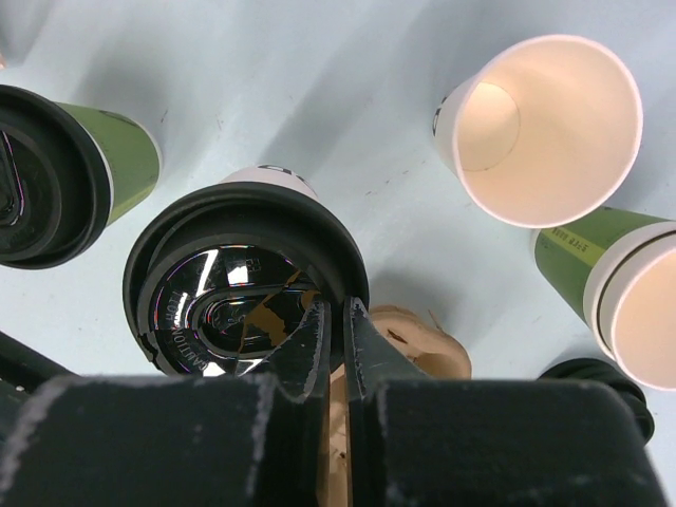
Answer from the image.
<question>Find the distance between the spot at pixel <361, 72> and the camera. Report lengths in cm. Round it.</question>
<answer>28 cm.</answer>
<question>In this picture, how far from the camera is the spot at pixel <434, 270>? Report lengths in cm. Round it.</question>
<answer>33 cm.</answer>
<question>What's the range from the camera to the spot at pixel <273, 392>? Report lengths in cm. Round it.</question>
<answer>4 cm.</answer>
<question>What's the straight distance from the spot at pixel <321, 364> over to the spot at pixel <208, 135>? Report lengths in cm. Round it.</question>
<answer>25 cm.</answer>
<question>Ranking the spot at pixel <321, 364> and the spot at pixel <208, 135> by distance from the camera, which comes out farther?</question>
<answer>The spot at pixel <208, 135>.</answer>
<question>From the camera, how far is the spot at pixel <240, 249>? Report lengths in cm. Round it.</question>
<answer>14 cm.</answer>
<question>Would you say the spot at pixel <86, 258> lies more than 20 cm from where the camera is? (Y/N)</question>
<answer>Y.</answer>
